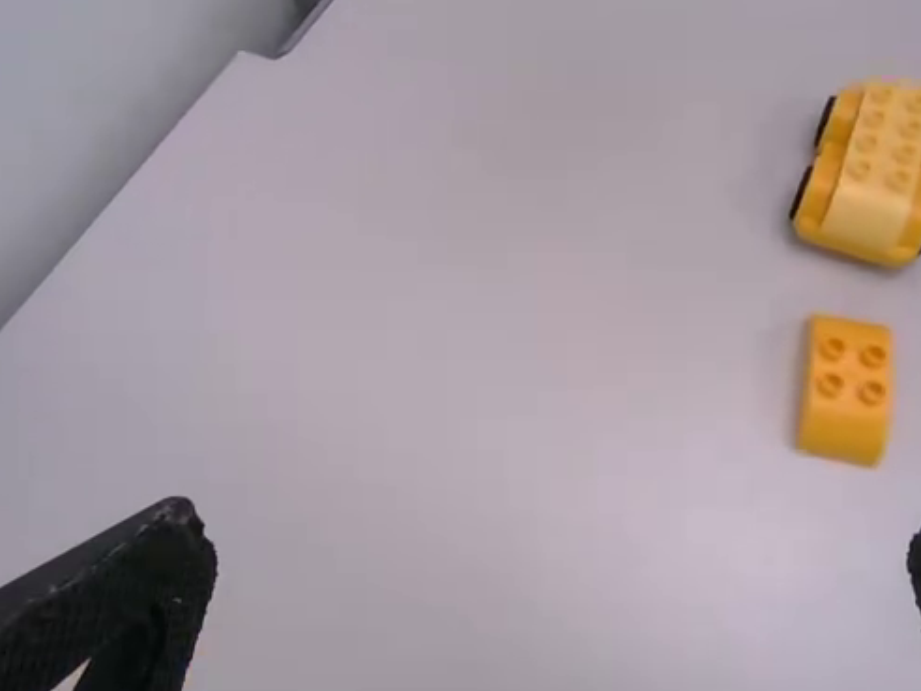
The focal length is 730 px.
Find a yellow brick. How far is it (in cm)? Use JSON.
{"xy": [847, 382], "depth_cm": 29.3}
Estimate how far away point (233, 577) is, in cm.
29.0
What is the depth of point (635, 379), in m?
0.320
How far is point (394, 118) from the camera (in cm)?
40.6
